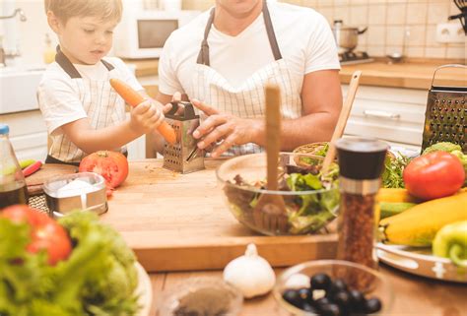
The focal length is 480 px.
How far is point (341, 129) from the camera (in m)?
0.88
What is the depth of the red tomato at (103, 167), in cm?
116.3
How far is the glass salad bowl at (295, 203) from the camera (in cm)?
81.1
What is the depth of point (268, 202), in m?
0.76
